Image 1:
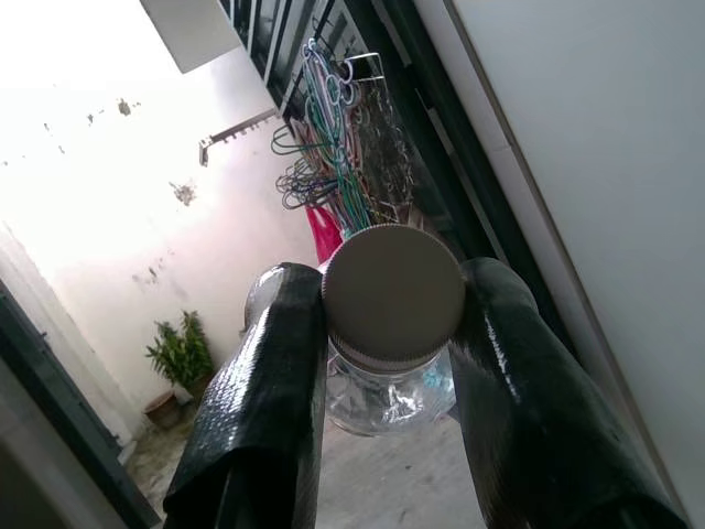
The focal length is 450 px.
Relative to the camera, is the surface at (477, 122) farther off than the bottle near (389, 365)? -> Yes
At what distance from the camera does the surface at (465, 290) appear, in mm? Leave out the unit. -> 86
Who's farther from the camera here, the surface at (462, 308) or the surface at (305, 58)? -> surface at (305, 58)
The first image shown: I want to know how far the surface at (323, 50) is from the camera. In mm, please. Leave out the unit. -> 1117
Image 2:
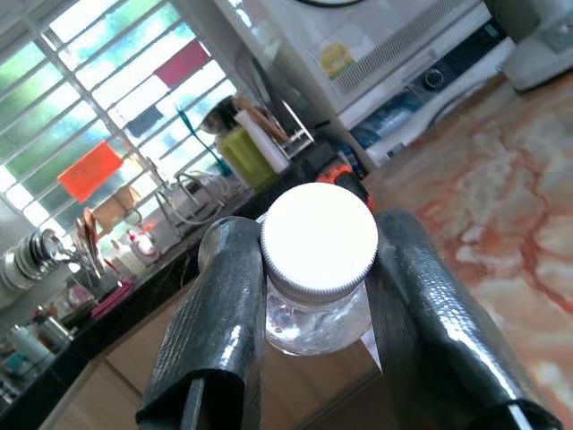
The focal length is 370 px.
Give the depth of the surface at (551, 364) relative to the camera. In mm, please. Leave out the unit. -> 227
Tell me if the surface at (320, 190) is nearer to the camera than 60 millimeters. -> No
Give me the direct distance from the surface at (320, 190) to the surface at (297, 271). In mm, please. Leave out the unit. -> 23
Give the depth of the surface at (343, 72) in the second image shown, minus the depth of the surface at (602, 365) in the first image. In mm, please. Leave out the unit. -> 162
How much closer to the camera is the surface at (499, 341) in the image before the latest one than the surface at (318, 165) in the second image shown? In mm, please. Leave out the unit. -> 1075
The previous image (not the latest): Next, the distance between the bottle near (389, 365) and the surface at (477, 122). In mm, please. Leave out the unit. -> 801
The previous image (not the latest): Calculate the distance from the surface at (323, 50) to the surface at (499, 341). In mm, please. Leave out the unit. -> 1183
